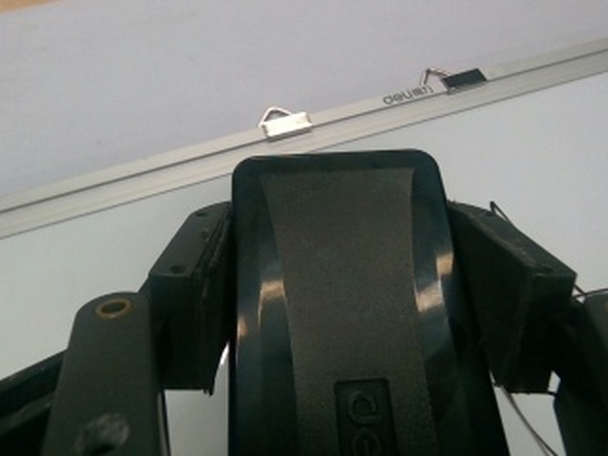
[request] Of point 493,137 and the black eraser seen at 341,285, which has the smaller depth? Answer in JSON.
[reply] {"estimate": "black eraser seen at 341,285"}
[request] Compute the depth of point 274,434 in camera coordinates. I need it in cm. Answer in JSON.
[reply] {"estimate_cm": 6.5}
[request] What's the 3D distance point 493,137 to the black eraser seen at 341,285, in cm? Answer in JSON.
[reply] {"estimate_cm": 12.8}
